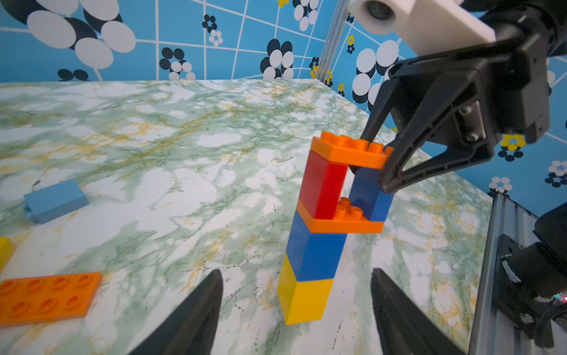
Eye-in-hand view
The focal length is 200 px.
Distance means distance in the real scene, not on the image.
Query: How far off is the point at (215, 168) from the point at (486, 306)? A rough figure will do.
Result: 0.46 m.
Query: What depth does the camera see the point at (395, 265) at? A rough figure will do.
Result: 0.30 m.
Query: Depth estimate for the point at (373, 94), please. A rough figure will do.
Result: 0.79 m.
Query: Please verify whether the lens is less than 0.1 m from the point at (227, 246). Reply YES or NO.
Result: NO.
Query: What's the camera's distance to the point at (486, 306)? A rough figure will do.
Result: 0.29 m.
